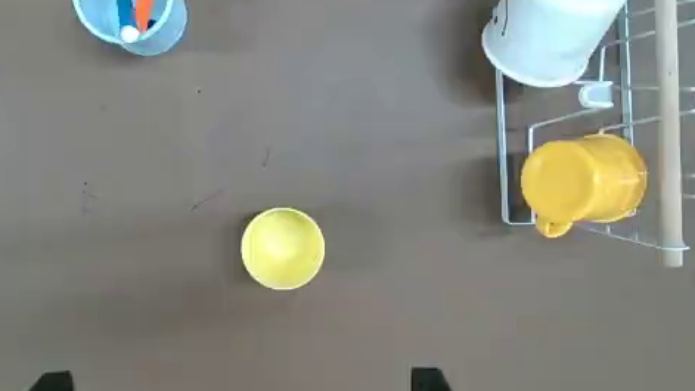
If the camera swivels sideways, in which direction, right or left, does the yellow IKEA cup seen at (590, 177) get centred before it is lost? Right
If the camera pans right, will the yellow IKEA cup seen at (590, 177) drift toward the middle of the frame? Yes
